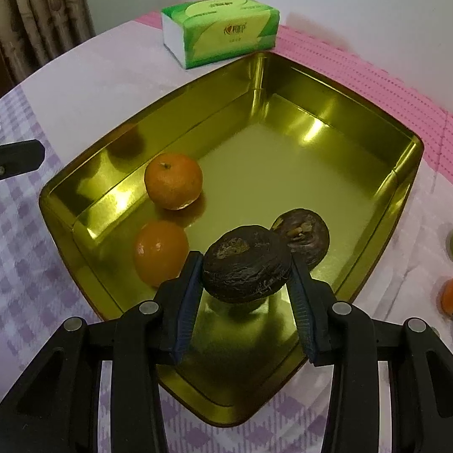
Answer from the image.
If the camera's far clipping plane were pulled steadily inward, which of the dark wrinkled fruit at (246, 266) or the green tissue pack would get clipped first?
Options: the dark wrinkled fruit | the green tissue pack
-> the green tissue pack
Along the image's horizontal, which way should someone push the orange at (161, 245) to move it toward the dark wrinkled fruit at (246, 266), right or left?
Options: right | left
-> right
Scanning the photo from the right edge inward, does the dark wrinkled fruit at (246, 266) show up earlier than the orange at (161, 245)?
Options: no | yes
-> yes
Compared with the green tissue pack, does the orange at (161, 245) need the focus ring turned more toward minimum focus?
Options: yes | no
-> yes
